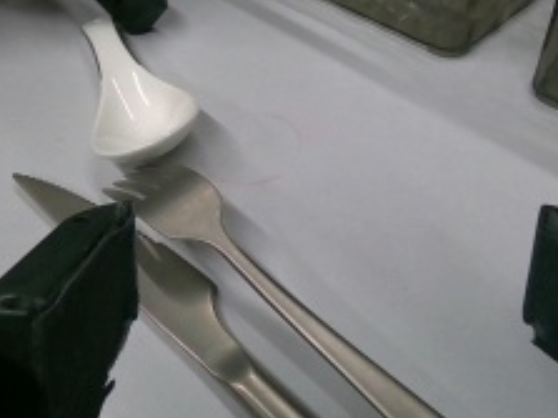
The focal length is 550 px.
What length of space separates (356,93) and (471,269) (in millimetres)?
92

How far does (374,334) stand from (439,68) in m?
0.13

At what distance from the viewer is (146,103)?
0.21 m

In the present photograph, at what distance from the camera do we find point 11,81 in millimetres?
260

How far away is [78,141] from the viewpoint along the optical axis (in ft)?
0.74

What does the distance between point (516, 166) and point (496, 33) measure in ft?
0.27

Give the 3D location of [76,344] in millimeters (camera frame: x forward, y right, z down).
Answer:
(69, -26, 17)

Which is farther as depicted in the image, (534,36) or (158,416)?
(534,36)

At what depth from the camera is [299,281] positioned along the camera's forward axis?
17.2 cm

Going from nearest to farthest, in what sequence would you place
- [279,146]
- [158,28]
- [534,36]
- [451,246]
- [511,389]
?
[511,389]
[451,246]
[279,146]
[534,36]
[158,28]

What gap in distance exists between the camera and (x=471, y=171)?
7.57 inches

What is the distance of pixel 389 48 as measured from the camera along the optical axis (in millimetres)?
243

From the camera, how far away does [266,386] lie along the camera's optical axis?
150 mm

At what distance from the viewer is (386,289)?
0.17m

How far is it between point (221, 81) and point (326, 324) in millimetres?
127

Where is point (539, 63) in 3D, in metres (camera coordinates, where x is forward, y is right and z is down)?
(0.204, 0.099, -0.055)

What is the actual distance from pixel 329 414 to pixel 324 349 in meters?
0.02

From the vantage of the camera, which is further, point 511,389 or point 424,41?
point 424,41

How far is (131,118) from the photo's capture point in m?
0.21

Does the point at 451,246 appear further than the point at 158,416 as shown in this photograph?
Yes

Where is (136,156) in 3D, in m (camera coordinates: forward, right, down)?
(0.198, -0.052, -0.019)

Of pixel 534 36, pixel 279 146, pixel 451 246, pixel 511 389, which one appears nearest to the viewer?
pixel 511 389

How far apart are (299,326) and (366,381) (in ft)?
0.08
